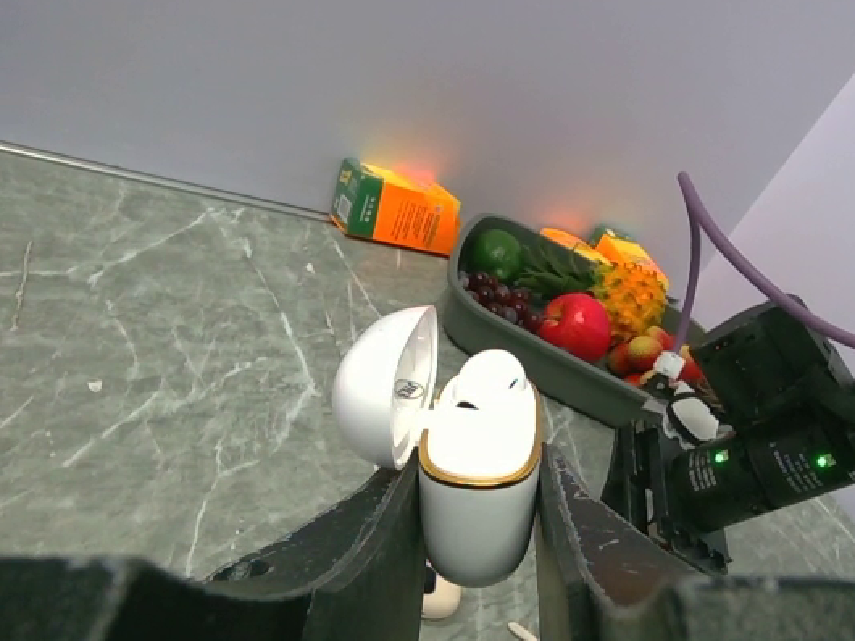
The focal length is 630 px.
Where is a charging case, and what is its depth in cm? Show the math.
Position in the image: (476, 436)
Edges: (376, 323), (528, 538)
Apparent size = √((528 − 376)² + (538 − 323)²) = 263 px
Physical size ≈ 5.4 cm
Distance = focal length × physical size ÷ apparent size = 630 × 5.4 ÷ 263 = 12.9 cm
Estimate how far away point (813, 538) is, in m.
0.695
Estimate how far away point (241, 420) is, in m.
0.445
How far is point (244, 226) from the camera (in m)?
0.623
